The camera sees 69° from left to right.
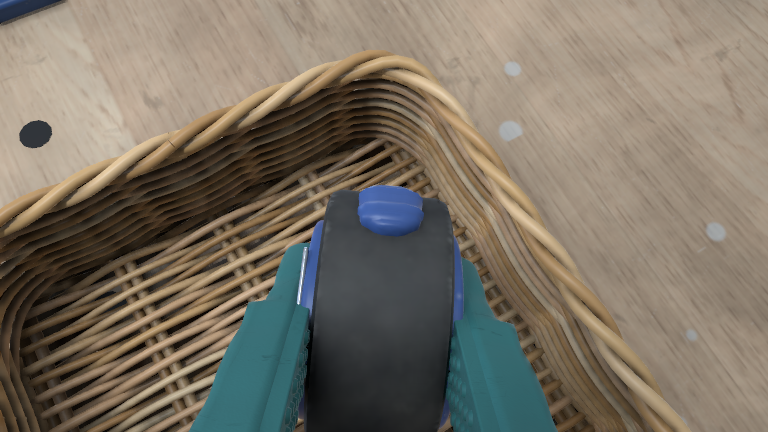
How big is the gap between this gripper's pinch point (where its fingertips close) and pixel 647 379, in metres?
0.128

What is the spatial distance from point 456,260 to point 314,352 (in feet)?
0.134

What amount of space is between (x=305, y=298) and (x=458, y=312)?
0.036 meters

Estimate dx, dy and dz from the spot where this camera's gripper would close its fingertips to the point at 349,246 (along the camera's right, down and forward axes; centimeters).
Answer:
(-0.6, -1.1, -3.9)

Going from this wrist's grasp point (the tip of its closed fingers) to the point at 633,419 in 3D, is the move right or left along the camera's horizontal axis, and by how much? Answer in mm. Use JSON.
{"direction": "right", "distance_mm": 109}

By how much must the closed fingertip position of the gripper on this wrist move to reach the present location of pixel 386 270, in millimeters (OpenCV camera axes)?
(2, -6, -41)

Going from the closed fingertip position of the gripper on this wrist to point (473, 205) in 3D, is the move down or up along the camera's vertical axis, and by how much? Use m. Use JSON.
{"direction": "up", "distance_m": 0.023}

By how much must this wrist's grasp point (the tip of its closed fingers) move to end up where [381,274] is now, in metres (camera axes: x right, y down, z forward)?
(0.001, -0.005, -0.042)

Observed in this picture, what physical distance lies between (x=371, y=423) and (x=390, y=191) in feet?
0.179

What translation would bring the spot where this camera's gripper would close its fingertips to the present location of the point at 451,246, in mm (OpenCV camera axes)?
(17, -11, -36)

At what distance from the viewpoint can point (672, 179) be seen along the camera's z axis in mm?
351

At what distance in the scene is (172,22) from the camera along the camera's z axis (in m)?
0.367

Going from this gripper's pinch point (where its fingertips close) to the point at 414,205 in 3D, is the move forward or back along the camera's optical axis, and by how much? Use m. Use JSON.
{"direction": "back", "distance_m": 0.033}

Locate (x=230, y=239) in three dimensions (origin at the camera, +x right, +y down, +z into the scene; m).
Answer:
(-0.086, 0.013, 0.311)

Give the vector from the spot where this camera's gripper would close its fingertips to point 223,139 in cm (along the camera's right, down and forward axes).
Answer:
(-7.4, -5.4, 9.5)

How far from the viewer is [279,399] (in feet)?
0.317

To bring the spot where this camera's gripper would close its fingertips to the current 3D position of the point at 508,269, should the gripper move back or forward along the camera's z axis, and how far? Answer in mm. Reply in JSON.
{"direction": "forward", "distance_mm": 112}

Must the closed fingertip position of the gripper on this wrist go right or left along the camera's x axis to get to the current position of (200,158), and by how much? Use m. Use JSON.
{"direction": "left", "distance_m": 0.084}

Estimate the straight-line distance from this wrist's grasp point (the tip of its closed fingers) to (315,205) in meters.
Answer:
0.159

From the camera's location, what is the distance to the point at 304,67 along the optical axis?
36.2 cm
